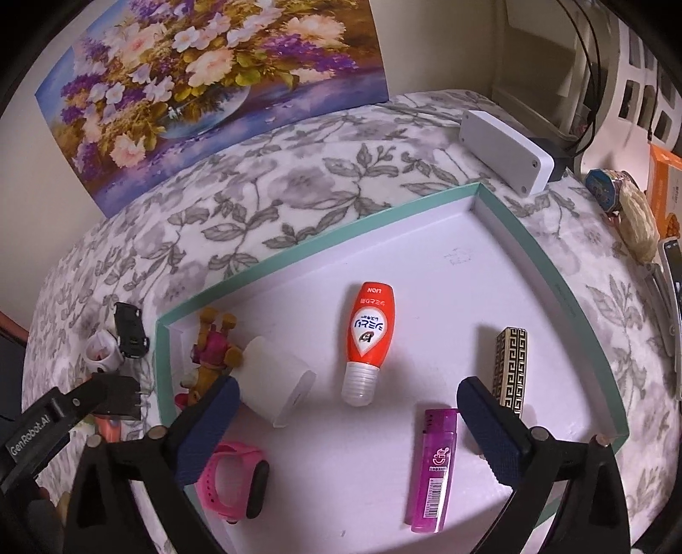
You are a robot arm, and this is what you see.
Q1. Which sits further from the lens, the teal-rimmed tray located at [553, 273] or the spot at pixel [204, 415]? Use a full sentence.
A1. Checking the spot at pixel [204, 415] against the teal-rimmed tray located at [553, 273], the farther from the camera turns out to be the teal-rimmed tray located at [553, 273].

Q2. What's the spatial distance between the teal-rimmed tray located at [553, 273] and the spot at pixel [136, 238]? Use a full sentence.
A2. distance from the teal-rimmed tray located at [553, 273] to the spot at pixel [136, 238] is roughly 48.5 cm

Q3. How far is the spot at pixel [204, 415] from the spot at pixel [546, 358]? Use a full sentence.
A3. The segment joining the spot at pixel [204, 415] and the spot at pixel [546, 358] has a length of 20.0 cm.

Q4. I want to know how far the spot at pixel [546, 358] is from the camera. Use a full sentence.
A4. From where the picture was taken, the spot at pixel [546, 358] is about 14.1 cm away.

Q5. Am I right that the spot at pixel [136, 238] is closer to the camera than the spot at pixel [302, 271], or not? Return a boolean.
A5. False

